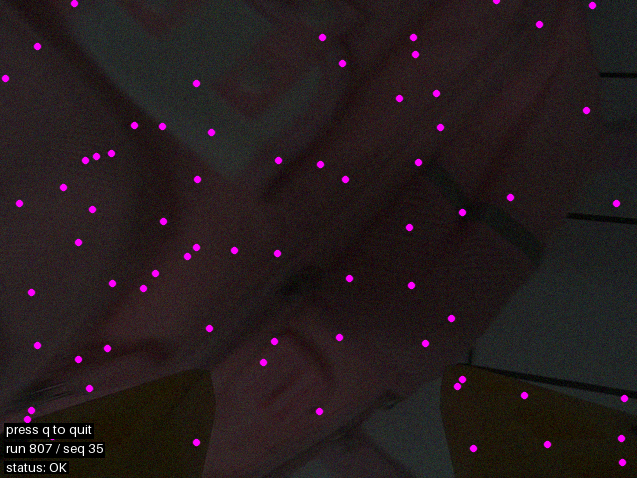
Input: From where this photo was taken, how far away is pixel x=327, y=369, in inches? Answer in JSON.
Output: {"value_in": 6.5}
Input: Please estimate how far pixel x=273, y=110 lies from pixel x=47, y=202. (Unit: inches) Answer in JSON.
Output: {"value_in": 3.7}
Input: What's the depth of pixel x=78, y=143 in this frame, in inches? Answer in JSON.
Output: {"value_in": 5.9}
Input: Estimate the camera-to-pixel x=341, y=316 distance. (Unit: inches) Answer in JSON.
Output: {"value_in": 6.4}
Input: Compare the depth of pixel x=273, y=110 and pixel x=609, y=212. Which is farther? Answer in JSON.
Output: {"value": "pixel x=609, y=212"}
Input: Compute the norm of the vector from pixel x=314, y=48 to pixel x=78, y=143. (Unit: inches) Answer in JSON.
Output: {"value_in": 3.8}
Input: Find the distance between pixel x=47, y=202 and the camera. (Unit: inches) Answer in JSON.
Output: {"value_in": 5.8}
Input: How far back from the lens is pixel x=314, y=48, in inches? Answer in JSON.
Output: {"value_in": 5.4}
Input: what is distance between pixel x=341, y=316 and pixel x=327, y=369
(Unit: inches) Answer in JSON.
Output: {"value_in": 0.9}
